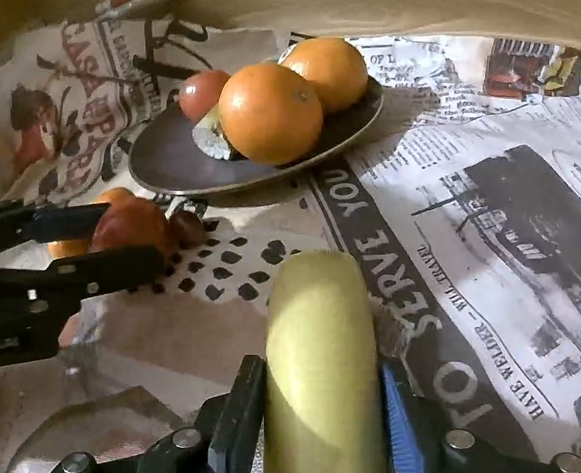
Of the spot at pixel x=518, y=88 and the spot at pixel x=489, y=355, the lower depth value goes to the spot at pixel x=489, y=355.
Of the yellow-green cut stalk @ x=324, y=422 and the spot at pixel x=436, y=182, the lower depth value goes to the yellow-green cut stalk @ x=324, y=422.
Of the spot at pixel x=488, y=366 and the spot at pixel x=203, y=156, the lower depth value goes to the spot at pixel x=488, y=366.
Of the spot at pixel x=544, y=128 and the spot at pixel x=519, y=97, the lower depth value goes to the spot at pixel x=544, y=128.
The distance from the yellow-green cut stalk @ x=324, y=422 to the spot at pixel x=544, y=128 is 25.2cm.
